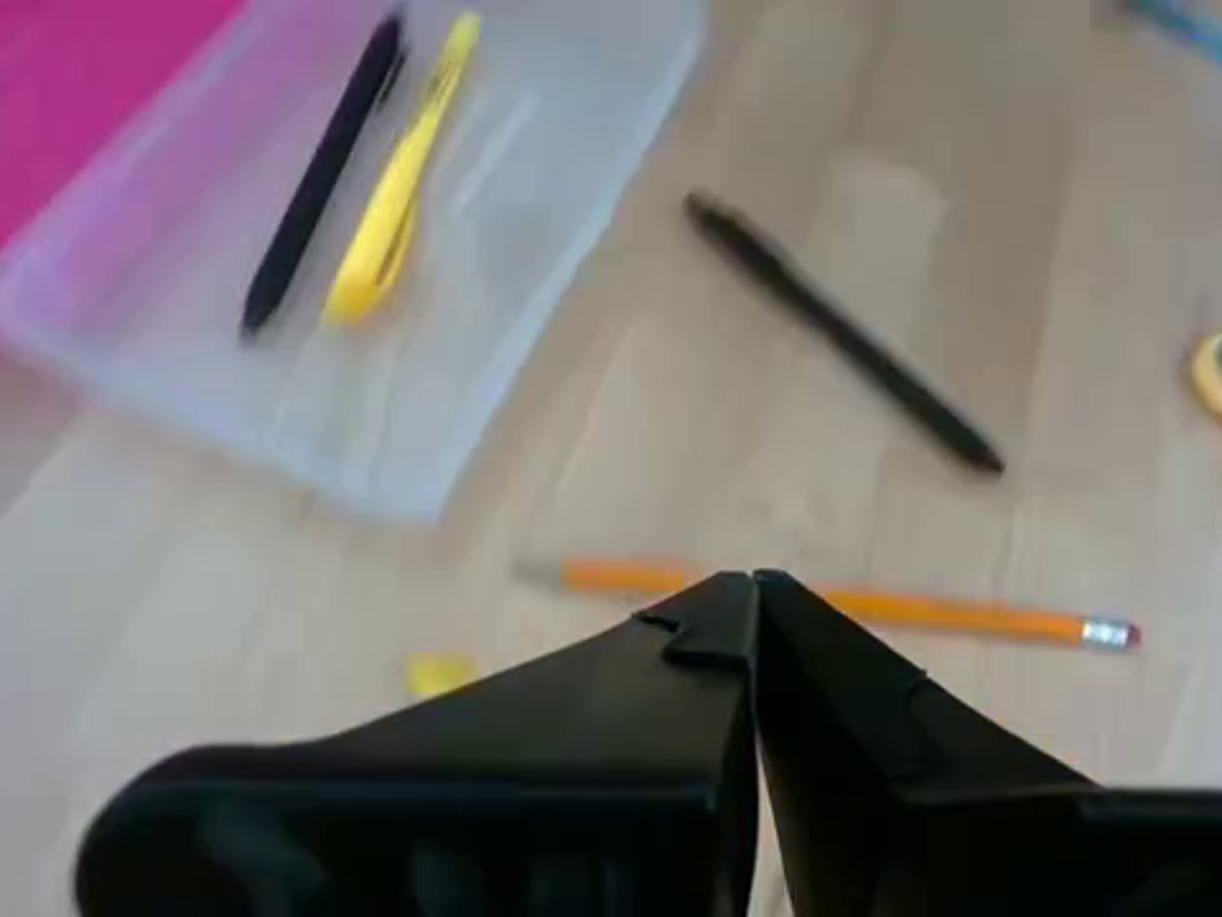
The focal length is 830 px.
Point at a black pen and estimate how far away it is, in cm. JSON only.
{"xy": [724, 225], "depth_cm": 29.8}
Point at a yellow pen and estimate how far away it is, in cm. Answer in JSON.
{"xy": [372, 258], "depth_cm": 26.2}
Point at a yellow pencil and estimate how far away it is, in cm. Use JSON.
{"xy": [609, 576], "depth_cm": 24.2}
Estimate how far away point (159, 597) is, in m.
0.226
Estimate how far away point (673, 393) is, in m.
0.273
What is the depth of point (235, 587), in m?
0.230
